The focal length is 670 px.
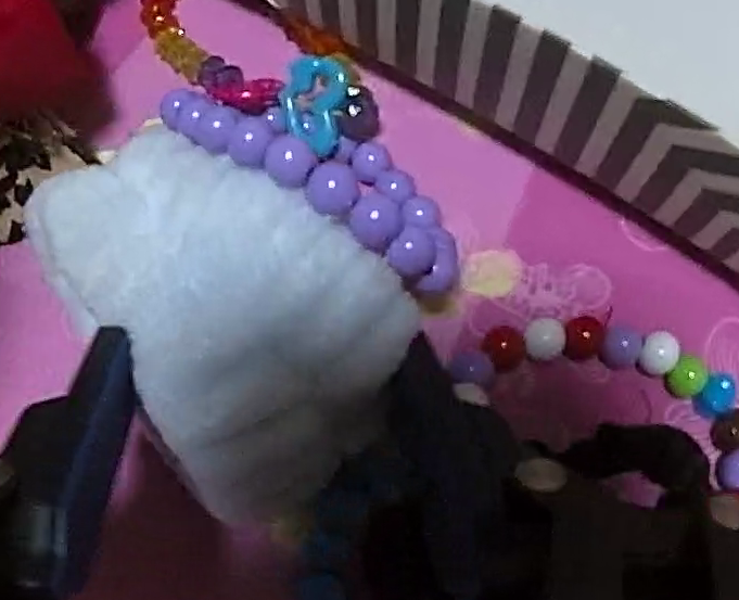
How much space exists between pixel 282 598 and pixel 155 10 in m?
0.159

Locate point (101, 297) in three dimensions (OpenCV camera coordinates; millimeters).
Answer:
(-47, 1, 111)

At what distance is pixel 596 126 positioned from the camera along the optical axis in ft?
0.428

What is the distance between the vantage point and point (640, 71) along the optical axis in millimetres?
169

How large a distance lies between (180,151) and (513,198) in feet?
0.260

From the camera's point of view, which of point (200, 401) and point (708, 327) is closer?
point (200, 401)

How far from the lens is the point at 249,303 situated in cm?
10.6

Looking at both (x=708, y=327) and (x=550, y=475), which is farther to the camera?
(x=708, y=327)

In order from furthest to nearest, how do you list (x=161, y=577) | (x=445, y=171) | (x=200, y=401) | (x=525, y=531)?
(x=445, y=171), (x=161, y=577), (x=200, y=401), (x=525, y=531)

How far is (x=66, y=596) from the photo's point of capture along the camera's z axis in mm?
68

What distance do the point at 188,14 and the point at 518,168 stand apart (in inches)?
4.16

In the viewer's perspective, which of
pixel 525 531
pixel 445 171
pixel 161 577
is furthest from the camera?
pixel 445 171

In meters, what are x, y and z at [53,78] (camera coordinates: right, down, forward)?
(-0.073, -0.051, 0.136)

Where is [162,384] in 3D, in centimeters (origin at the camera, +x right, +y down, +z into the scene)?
(-3.3, 1.4, 10.3)

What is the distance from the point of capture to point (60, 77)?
0.138 meters

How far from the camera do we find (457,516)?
0.082 metres

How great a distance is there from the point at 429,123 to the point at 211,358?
90 millimetres

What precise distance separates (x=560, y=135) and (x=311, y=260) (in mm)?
68

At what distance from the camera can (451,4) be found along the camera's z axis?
0.124 metres

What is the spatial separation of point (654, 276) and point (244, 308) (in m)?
0.100

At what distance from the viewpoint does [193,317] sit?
0.107 meters

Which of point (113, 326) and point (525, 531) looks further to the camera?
point (113, 326)

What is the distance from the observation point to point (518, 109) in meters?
0.142
